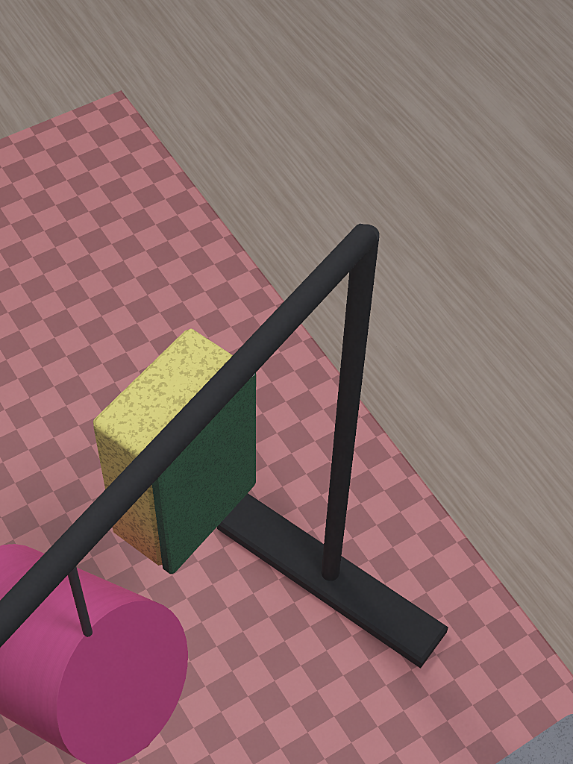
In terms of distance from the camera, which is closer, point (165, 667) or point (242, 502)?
point (165, 667)

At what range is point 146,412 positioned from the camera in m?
0.532

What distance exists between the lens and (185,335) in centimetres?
55.3

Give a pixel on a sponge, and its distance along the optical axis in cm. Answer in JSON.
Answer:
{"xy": [198, 467], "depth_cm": 54.9}

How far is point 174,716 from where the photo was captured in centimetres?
80.2

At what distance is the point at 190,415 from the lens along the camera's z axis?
512mm

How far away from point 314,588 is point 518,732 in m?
0.152

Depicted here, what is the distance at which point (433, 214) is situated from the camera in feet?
7.201

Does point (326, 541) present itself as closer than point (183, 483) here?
No

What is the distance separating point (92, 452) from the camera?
906 mm

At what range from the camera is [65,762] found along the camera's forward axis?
30.93 inches

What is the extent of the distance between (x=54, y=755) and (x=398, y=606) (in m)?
0.228

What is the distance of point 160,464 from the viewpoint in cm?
50.2

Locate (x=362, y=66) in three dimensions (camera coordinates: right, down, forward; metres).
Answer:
(0.136, -0.567, 2.390)

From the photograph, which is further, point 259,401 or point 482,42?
point 482,42

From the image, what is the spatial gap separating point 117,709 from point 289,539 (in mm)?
306

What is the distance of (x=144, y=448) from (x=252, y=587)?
36.2 cm

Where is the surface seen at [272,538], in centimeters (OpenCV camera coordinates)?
(-0.9, 10.1, 85.8)
